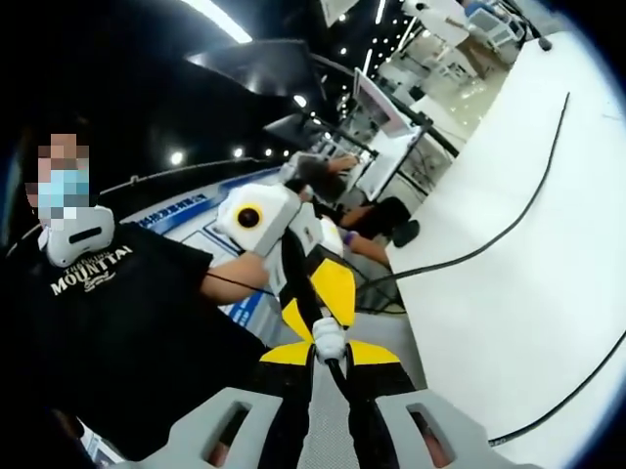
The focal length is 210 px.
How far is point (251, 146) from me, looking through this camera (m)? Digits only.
3.37
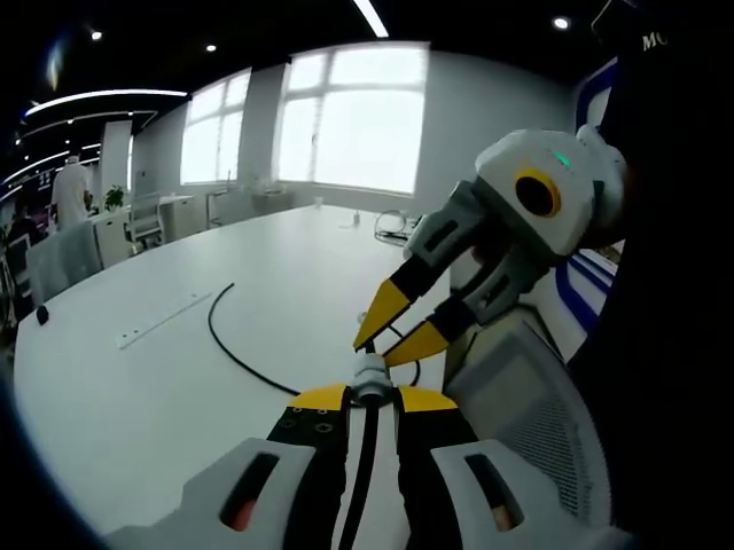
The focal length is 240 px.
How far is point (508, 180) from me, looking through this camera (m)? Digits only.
0.11
